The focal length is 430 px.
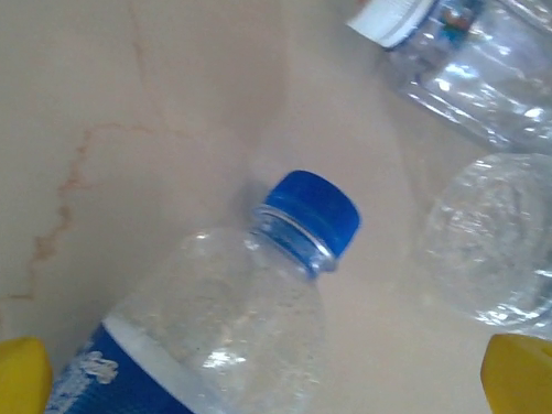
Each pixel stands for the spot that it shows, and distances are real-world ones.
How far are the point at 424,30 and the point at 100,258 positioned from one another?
130 millimetres

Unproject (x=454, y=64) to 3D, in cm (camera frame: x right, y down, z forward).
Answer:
(5.7, -4.6, 13.9)

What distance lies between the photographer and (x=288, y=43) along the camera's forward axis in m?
0.163

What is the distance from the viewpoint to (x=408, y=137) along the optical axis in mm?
181

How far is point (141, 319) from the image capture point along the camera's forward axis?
3.98 inches

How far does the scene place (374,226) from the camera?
0.575 ft

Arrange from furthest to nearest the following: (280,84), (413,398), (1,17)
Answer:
(413,398) → (280,84) → (1,17)

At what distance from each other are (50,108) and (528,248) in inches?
6.14

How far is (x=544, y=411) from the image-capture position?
7.8 centimetres

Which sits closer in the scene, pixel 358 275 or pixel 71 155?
pixel 71 155

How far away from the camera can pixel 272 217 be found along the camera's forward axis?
0.431 ft

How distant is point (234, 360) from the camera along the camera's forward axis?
0.331 ft

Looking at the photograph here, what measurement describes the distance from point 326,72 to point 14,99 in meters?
0.110

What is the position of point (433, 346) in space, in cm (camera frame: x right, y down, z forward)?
(6.6, 5.8, 18.5)

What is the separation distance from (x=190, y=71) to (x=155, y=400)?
0.106 meters

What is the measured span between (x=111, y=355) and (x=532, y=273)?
4.80 inches

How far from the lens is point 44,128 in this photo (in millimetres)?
134

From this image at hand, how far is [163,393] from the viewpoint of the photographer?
0.094 meters

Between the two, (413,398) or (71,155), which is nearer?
(71,155)

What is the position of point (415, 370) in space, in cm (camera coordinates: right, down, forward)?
(5.8, 6.8, 18.2)

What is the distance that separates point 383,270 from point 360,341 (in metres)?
0.030

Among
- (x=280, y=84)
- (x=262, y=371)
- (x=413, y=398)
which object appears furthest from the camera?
(x=413, y=398)

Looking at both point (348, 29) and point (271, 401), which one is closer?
point (271, 401)
